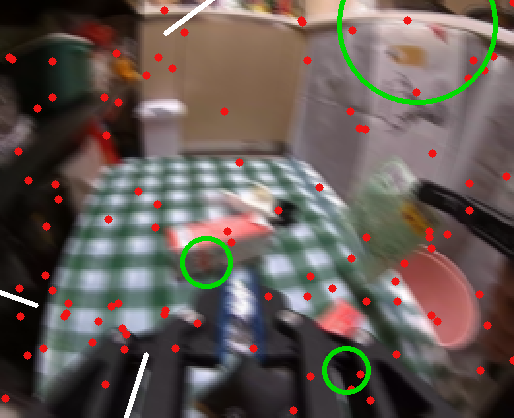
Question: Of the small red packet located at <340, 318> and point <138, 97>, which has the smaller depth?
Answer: the small red packet located at <340, 318>

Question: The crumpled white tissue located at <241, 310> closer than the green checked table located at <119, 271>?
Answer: yep

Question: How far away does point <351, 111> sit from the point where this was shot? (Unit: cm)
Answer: 72.4 cm

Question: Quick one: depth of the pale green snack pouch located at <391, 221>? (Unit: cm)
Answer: 20.7 cm

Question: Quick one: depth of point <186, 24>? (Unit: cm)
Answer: 79.8 cm

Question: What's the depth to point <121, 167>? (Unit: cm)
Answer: 44.9 cm

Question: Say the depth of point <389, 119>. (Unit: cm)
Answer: 57.4 cm

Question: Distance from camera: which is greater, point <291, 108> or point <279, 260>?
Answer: point <291, 108>

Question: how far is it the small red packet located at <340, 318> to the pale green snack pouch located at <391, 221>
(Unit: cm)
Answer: 11.0 cm

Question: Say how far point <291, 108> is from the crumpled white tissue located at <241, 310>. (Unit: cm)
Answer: 128.7 cm

